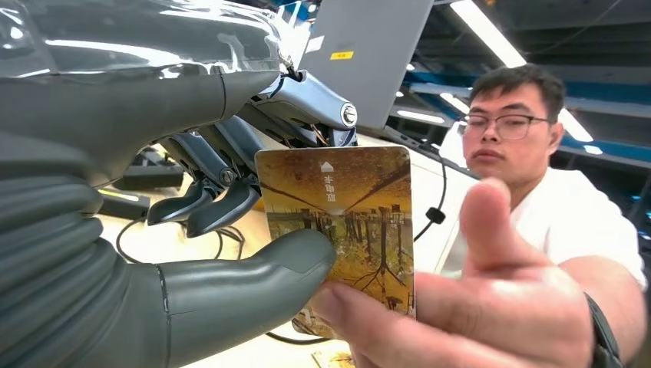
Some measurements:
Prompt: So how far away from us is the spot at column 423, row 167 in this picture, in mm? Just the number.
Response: 449

